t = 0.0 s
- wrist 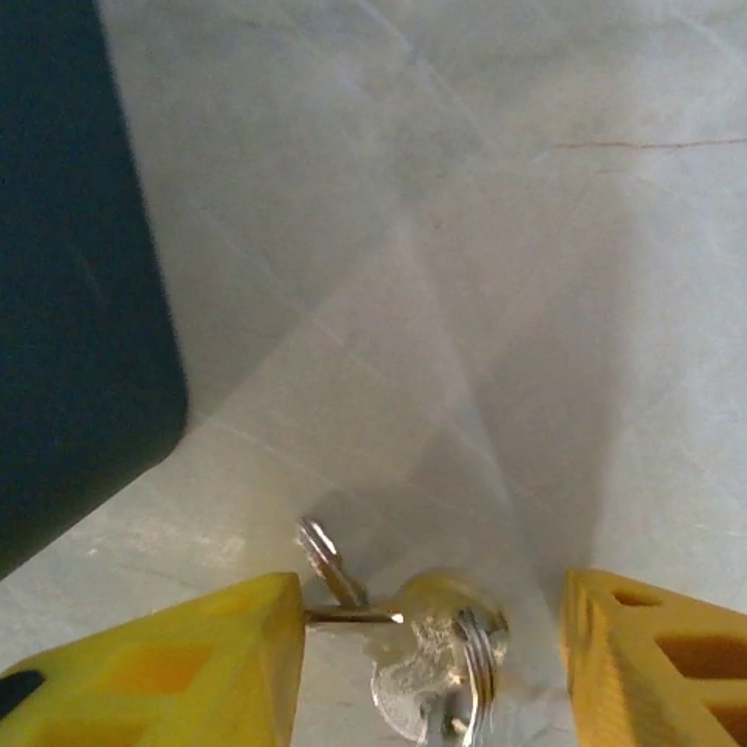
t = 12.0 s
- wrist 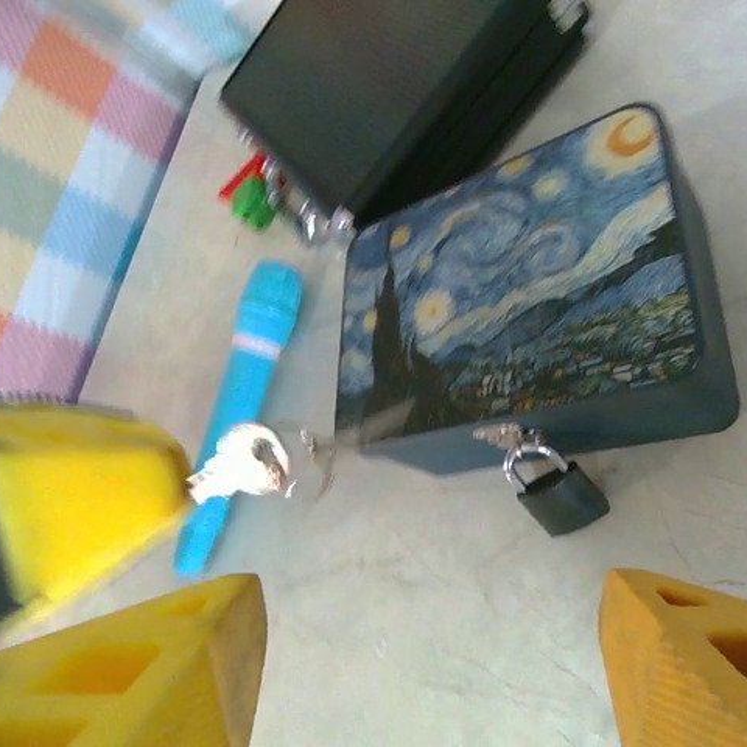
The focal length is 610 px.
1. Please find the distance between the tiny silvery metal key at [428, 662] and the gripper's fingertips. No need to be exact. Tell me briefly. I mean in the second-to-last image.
About 0.01 m straight-line.
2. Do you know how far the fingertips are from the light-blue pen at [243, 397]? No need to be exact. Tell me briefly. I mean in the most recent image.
Something like 0.37 m.
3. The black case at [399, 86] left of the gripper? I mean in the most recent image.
Yep
